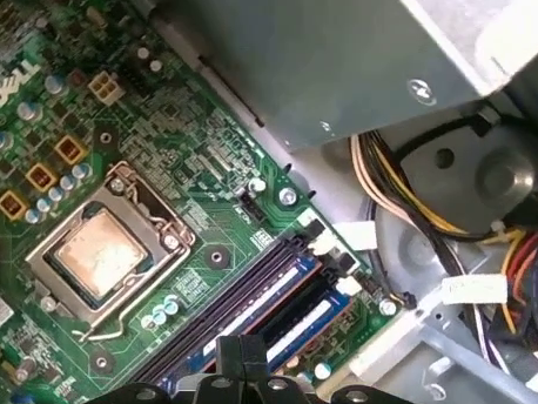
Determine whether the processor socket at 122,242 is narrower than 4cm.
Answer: No
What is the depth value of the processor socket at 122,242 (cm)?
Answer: 21.2
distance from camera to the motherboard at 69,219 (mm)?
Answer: 212
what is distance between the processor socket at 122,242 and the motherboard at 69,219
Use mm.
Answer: 27
